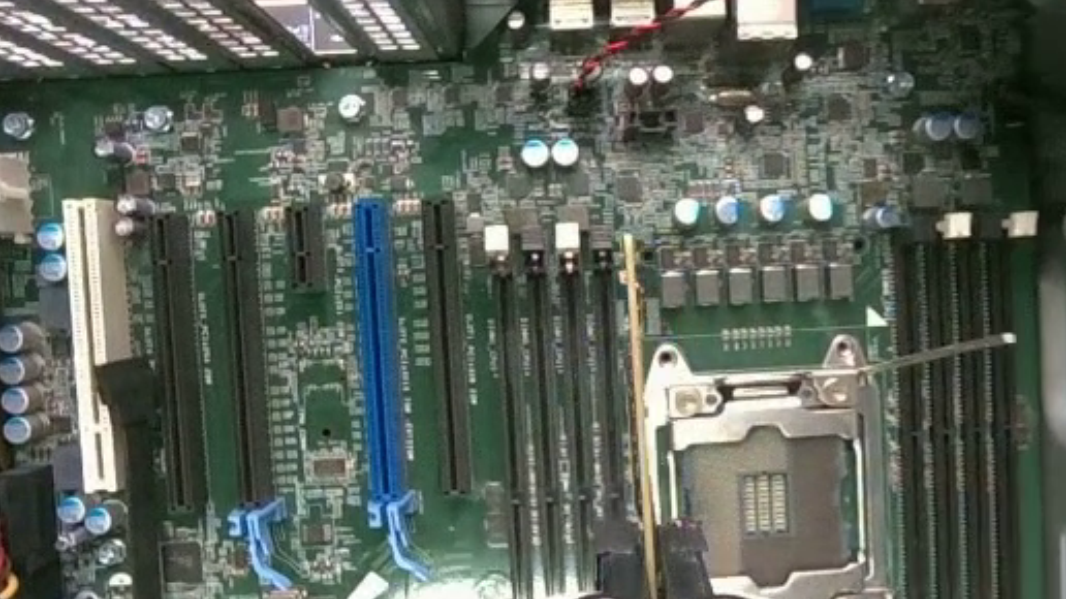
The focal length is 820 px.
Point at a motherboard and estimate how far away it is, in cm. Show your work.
Pixel: (370, 273)
Edges: (19, 417), (1031, 302)
Size in the image = √((1031 − 19)² + (417 − 302)²) = 1019 px
Actual size ≈ 31.4 cm
Distance = focal length × actual size ÷ size in the image = 820 × 31.4 ÷ 1019 = 25.3 cm
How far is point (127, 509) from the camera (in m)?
0.240
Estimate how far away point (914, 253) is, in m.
0.252
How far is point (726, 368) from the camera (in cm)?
25.5
